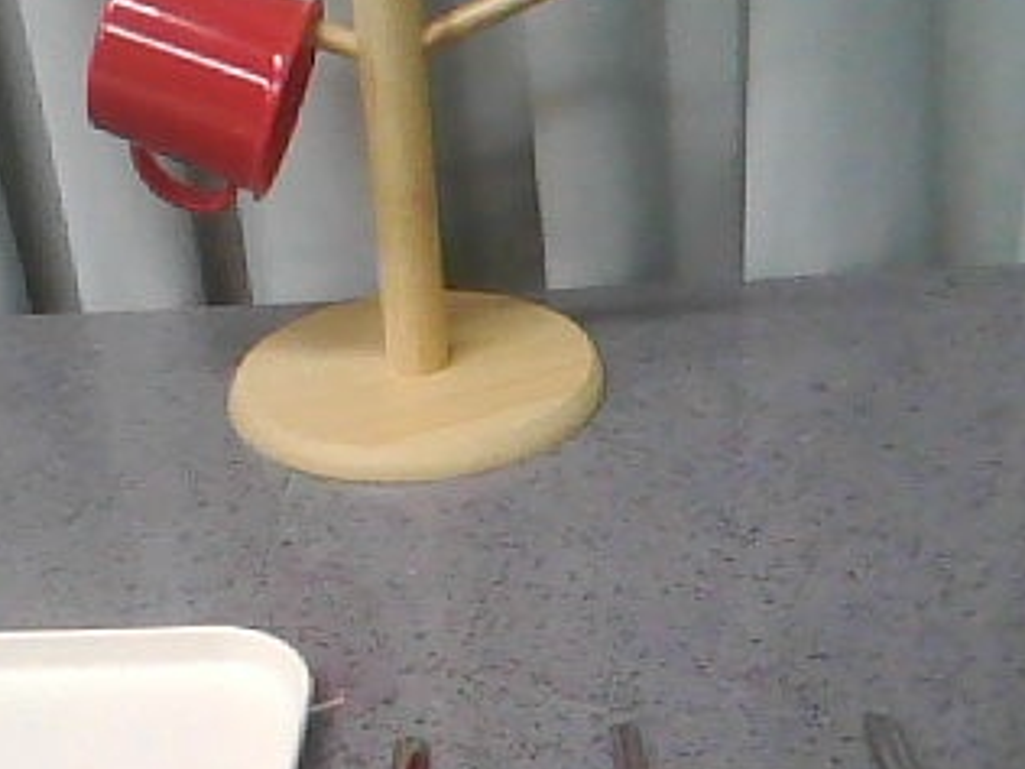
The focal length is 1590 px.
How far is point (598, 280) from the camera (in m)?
0.727
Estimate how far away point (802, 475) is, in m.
0.565
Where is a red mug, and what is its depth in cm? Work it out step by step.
Pixel: (202, 63)
Edges: (93, 53), (297, 118)
Apparent span = sqrt((297 - 93)^2 + (118 - 53)^2) = 214 px
Physical span ≈ 7.3 cm
Distance from the camera = focal length * physical span / apparent span = 1590 * 7.3 / 214 = 54.2 cm
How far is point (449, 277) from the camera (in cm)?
74.3
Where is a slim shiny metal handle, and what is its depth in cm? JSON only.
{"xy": [410, 754], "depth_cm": 44.8}
